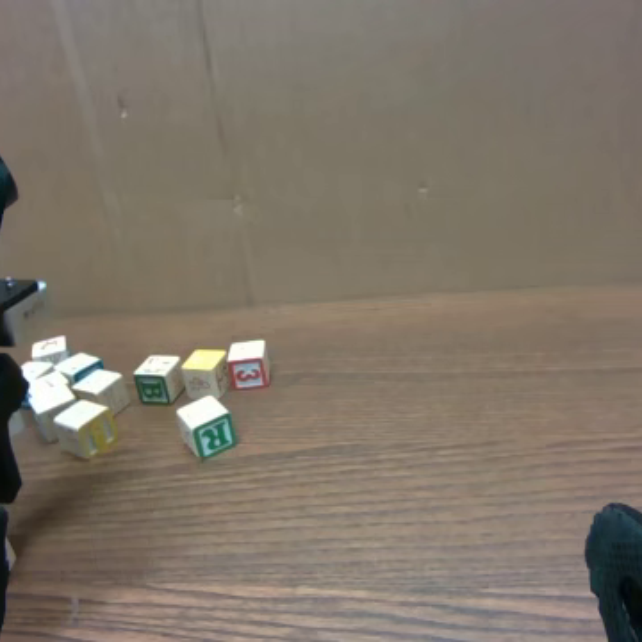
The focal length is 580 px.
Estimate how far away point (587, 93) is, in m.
0.513
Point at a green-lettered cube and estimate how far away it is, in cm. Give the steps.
Position in the image: (204, 416)
Opposite edges: (196, 402), (217, 451)
Span in pixels = √((217 - 196)² + (451 - 402)²) = 53 px
Real span ≈ 3.8 cm
Distance = focal length · real span / span in pixels = 580 · 3.8 / 53 = 41.6 cm
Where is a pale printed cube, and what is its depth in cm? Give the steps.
Position in the image: (100, 389)
Opposite edges: (84, 379), (128, 398)
Span in pixels = √((128 - 84)² + (398 - 379)²) = 48 px
Real span ≈ 3.9 cm
Distance = focal length · real span / span in pixels = 580 · 3.9 / 48 = 47.1 cm
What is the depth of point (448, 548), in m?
0.315
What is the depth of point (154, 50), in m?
0.549
